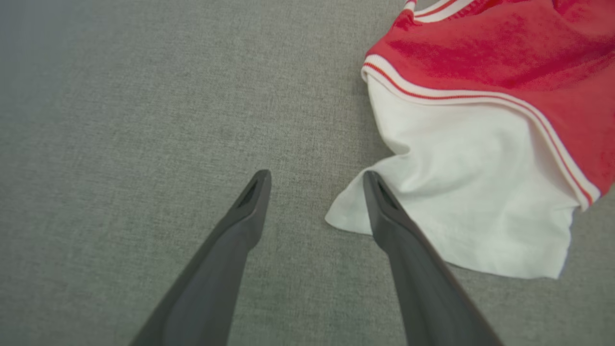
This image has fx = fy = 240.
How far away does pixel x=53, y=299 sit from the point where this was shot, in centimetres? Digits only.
10.5
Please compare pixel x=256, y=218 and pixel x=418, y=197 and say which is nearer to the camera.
pixel x=256, y=218
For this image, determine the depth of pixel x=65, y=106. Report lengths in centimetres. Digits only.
13.9
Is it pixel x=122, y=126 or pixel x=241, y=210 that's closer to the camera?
pixel x=241, y=210
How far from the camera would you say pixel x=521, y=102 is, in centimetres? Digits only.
12.5
